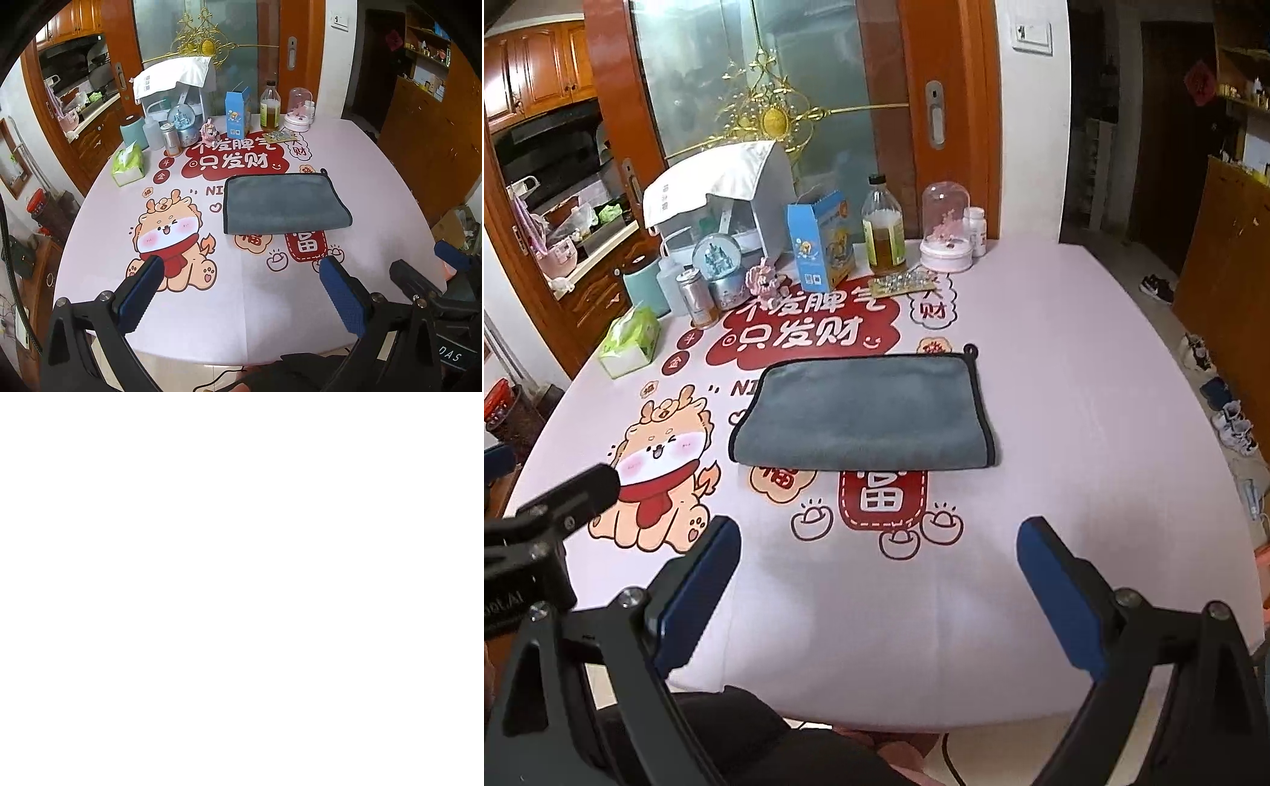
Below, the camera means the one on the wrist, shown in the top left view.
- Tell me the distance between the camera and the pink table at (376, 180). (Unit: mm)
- Around 494 mm
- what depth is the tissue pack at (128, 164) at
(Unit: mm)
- Around 493 mm
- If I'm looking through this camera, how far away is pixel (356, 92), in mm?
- Around 2389 mm
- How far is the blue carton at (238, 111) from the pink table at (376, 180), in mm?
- Around 517 mm
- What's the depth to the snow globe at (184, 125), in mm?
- Around 578 mm
